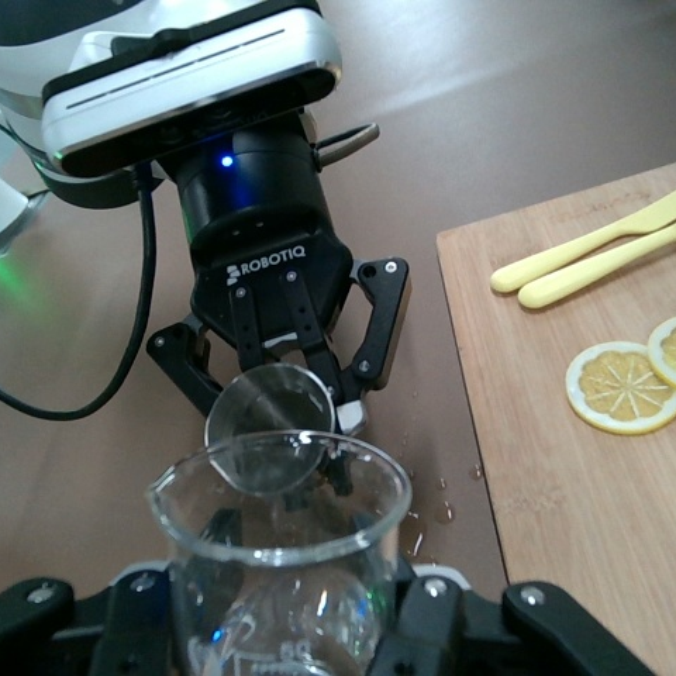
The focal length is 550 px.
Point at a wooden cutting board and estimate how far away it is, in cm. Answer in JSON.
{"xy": [656, 527], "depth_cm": 24.2}
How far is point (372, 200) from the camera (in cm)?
53.4
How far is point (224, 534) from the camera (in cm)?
13.4
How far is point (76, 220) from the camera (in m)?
0.789
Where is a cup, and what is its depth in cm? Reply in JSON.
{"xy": [280, 521], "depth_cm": 14.4}
